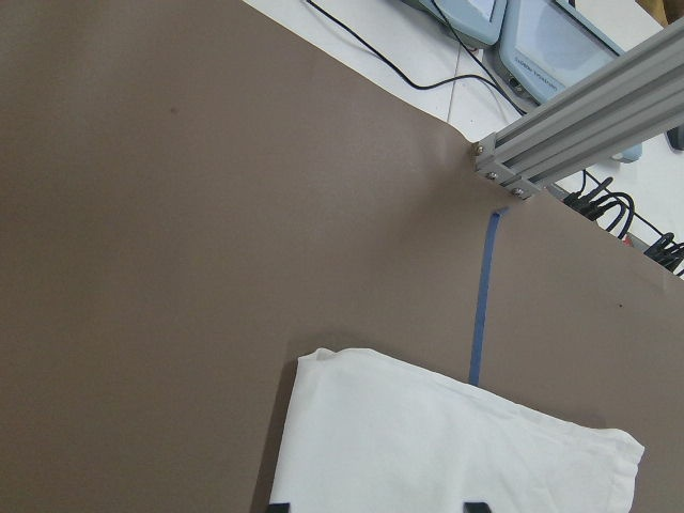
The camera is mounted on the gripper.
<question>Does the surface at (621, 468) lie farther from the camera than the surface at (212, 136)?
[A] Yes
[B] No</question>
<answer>A</answer>
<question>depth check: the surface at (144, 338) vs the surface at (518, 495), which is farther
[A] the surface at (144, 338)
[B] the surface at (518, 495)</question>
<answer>B</answer>
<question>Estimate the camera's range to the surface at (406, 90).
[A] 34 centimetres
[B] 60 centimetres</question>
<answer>B</answer>
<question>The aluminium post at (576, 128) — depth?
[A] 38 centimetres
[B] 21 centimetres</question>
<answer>A</answer>
